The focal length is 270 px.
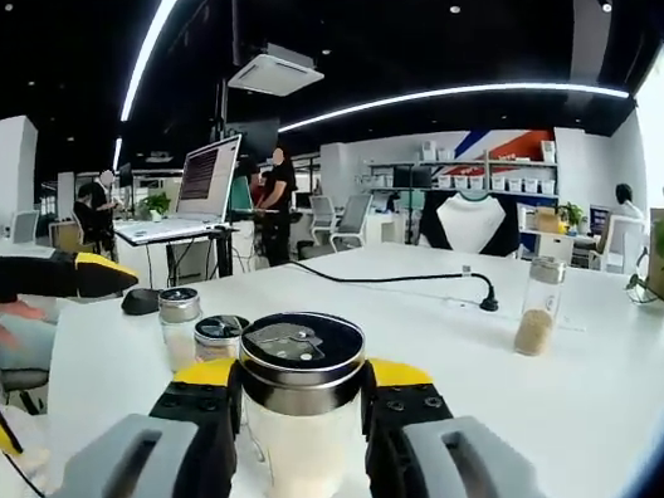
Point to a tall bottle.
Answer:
(536, 308)

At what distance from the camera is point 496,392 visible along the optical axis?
0.202 metres

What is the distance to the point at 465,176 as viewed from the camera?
441.7cm

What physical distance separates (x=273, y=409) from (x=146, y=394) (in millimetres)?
194

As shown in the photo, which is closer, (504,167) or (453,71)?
(453,71)

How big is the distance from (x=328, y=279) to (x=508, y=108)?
5136 mm

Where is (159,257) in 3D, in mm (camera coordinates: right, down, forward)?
(-1256, 68, 1643)

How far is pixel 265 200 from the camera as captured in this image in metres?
2.132

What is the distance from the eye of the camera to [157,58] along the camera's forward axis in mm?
2167

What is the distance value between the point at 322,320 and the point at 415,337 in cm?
25.9

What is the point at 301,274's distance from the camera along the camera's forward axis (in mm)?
639

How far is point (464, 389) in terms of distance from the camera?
21.9 centimetres

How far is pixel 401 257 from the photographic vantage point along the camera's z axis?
873mm

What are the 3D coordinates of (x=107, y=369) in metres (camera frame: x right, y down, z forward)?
(-0.243, 0.139, 0.192)

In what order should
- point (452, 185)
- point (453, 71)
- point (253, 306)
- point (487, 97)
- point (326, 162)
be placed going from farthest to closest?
point (326, 162) → point (452, 185) → point (487, 97) → point (453, 71) → point (253, 306)

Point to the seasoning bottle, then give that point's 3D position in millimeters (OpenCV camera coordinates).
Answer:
[302, 444], at (-10, 83, 90)

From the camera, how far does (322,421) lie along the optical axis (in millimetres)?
89

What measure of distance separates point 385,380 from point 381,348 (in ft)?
0.788

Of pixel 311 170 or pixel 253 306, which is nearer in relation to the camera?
pixel 253 306

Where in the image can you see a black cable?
[405, 278]
